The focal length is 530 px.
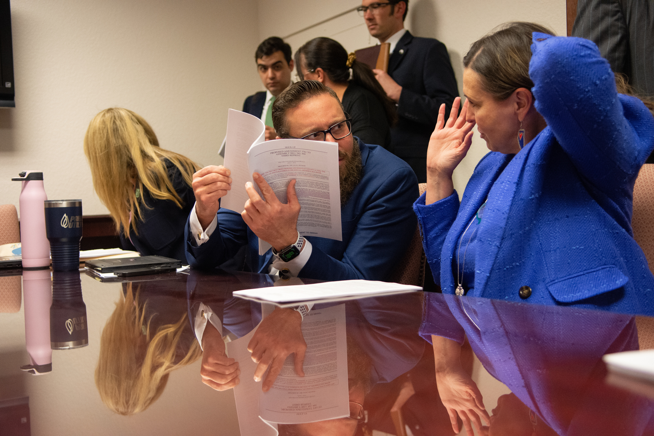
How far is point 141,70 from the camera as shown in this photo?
425 centimetres

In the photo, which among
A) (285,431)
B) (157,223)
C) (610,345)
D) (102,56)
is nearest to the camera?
(285,431)

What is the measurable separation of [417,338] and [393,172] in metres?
0.92

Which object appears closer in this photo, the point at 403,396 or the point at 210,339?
the point at 403,396

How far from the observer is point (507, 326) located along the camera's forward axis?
0.65m

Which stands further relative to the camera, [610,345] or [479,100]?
[479,100]

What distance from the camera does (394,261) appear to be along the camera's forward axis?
55.6 inches

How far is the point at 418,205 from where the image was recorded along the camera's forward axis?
51.8 inches

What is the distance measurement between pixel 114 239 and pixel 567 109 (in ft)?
11.0

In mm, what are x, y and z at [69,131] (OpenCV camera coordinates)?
(-1916, -644, 3957)

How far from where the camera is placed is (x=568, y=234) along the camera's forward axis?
99 centimetres

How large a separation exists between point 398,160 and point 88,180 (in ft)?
10.5

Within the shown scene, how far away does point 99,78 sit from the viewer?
408 centimetres

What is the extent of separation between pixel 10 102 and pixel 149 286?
321 cm

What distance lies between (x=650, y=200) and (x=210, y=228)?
1.10 m

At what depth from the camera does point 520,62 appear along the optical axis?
3.73ft

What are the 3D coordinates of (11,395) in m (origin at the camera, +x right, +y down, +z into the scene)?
(-0.28, 0.16, 0.48)

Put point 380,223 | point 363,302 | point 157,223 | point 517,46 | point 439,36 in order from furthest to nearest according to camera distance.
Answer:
point 439,36 > point 157,223 > point 380,223 > point 517,46 > point 363,302

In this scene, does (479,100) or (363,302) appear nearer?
(363,302)

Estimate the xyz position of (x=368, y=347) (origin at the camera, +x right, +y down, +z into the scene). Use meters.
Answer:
(0.05, 0.14, 0.59)

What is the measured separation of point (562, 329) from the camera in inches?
24.1

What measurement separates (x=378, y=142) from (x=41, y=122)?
8.95ft

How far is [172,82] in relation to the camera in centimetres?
438
